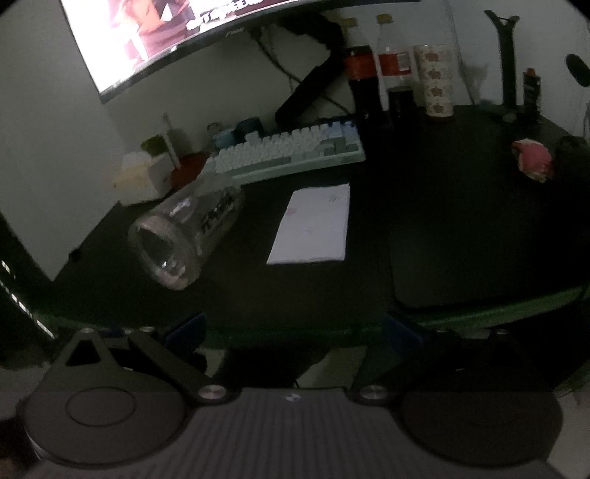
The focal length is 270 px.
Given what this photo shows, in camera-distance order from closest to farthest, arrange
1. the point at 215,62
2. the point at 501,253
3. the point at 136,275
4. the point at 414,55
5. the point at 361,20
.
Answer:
the point at 501,253 → the point at 136,275 → the point at 414,55 → the point at 361,20 → the point at 215,62

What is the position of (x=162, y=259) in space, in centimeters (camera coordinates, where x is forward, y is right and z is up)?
(30.8, -15.8, -1.5)

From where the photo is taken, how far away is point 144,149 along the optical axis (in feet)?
2.16

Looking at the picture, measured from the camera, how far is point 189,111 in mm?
671

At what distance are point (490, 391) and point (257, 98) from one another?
739 mm

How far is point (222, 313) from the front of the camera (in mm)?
260

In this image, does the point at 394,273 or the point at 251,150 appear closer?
the point at 394,273

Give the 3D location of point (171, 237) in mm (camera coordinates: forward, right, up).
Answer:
(252, -120, 9)

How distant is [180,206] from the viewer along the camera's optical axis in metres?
0.28

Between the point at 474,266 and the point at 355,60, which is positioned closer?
the point at 474,266

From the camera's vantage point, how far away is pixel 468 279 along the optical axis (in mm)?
208

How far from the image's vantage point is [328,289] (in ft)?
0.82

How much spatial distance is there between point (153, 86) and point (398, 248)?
0.77 m

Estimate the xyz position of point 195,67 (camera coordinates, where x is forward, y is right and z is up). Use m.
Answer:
(0.584, -0.260, 0.474)

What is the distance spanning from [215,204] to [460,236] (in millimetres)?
273

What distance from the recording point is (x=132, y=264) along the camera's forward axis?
0.37m

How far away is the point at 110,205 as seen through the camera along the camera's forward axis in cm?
90.3

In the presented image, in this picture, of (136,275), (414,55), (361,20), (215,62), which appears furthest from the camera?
(215,62)

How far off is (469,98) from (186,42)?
2.250ft

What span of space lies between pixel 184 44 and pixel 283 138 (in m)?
0.27

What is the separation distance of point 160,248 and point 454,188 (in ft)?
1.25

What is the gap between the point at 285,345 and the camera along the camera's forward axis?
0.23 metres

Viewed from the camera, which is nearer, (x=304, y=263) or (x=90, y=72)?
(x=304, y=263)
